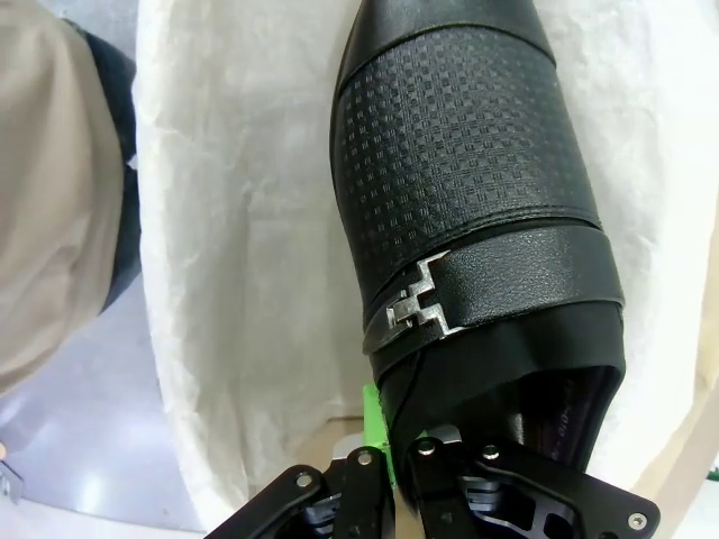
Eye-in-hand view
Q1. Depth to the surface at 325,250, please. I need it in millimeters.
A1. 236 millimeters.

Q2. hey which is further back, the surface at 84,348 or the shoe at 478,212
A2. The surface at 84,348.

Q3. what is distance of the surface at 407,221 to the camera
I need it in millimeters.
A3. 116 millimeters.

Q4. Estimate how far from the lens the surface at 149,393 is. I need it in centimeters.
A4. 122.1 centimeters.

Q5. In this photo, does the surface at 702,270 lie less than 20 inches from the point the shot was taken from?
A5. Yep.

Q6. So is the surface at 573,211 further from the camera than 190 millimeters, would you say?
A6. Nope.

